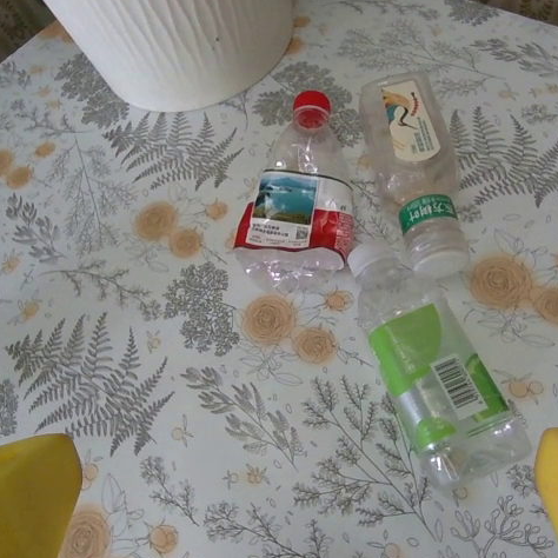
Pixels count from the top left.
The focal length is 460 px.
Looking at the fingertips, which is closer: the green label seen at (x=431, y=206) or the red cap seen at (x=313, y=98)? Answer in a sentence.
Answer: The green label — that one's closer.
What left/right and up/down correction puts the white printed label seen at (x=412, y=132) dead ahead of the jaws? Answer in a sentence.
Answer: Go 8.1 centimeters to the right and 2.8 centimeters up.
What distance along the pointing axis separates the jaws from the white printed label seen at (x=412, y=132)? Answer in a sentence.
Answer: The white printed label seen at (x=412, y=132) is 27.5 centimeters ahead.
